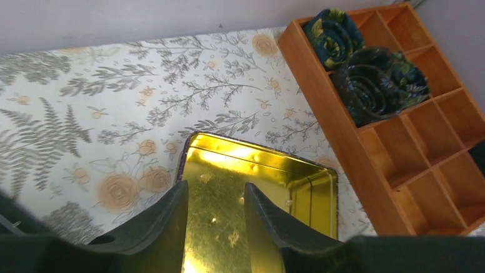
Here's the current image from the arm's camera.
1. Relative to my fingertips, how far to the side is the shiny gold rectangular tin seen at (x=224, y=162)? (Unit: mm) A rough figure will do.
right by 6
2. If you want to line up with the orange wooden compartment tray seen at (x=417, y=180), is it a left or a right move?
right
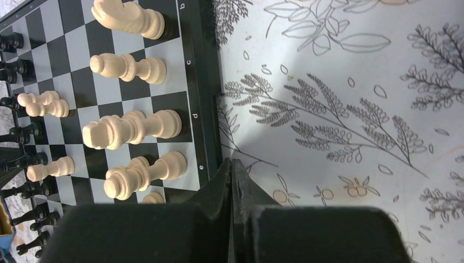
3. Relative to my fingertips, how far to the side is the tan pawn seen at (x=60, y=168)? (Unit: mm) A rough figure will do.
left by 166
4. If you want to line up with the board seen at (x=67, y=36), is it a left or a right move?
left
